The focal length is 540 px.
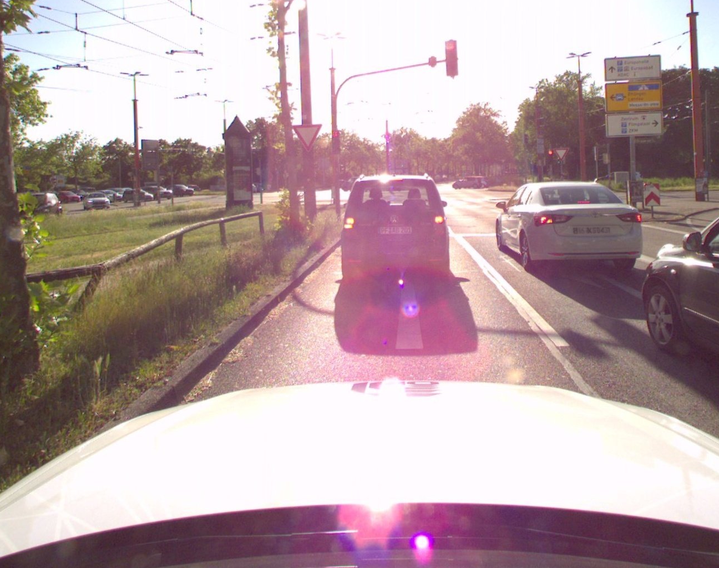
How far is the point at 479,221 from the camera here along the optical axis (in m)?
19.1

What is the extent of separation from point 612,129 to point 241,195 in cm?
1952

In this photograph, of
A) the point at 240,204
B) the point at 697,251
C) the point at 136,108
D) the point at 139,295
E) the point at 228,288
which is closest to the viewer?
the point at 697,251

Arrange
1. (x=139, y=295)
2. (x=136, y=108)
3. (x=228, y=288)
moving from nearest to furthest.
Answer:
(x=139, y=295) < (x=228, y=288) < (x=136, y=108)

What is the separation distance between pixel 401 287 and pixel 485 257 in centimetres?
329

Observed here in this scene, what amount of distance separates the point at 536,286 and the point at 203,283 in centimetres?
447

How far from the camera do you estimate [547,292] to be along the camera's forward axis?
7199 mm

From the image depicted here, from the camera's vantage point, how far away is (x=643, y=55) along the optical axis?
20011 mm

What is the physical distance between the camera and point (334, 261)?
414 inches

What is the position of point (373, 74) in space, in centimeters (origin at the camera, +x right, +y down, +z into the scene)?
(47, -682, 1696)

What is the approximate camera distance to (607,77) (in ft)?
67.4

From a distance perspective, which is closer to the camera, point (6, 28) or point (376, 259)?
point (6, 28)

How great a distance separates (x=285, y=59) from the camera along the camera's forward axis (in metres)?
11.9

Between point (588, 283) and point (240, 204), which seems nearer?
point (588, 283)

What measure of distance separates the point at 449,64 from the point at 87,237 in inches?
480

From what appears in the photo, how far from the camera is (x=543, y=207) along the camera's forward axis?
831 centimetres

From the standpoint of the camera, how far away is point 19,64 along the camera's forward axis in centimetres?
2879

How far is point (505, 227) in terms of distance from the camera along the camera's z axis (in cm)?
1066

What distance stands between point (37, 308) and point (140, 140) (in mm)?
54665

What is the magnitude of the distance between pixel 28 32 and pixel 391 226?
5.37 metres

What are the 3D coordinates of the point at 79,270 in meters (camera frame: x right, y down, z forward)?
(-2.73, -0.15, 5.51)

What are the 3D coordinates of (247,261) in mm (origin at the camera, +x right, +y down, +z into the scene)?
(-1717, -366, 8528)

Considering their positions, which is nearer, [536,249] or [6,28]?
[6,28]
